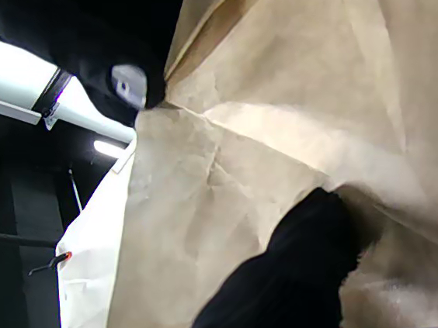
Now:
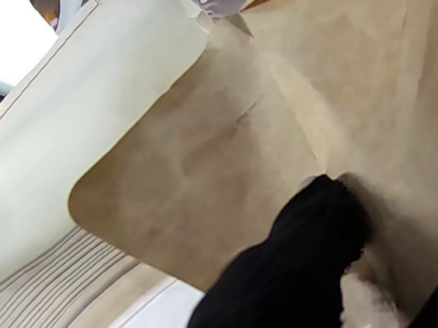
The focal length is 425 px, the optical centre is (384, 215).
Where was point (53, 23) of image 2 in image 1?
hidden
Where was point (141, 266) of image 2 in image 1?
hidden
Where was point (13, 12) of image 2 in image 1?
hidden
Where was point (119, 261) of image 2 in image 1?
hidden
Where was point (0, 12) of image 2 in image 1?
hidden
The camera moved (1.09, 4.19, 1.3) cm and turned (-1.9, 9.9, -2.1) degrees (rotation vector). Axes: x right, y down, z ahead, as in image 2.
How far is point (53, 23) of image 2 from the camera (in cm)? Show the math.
Same point in image 1: hidden, so can't triangulate
Depth ≈ 240.4 cm
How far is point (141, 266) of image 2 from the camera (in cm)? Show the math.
Same point in image 1: hidden, so can't triangulate
Depth ≈ 62.7 cm
